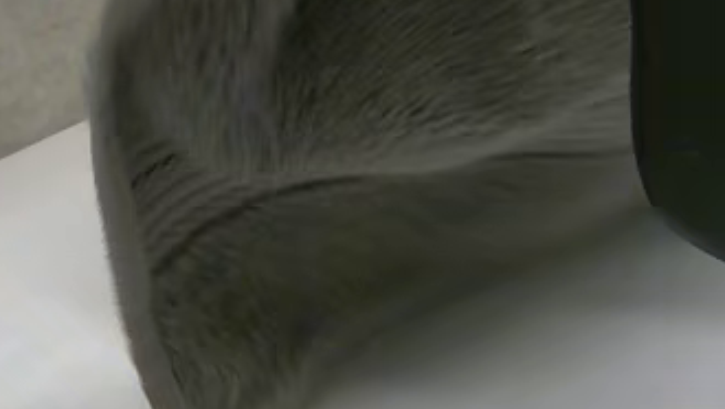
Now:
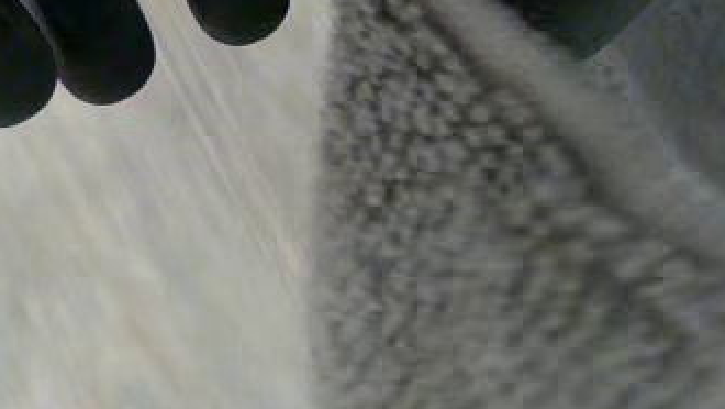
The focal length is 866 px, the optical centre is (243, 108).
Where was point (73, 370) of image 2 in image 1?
out of view
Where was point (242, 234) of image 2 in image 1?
out of view
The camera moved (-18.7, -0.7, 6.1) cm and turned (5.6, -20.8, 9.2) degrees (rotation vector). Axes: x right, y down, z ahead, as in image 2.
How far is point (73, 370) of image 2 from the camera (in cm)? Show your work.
In image 1: out of view, so can't triangulate
Estimated depth ~ 51.7 cm
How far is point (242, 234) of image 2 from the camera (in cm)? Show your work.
In image 1: out of view, so can't triangulate
Estimated depth ~ 56.9 cm
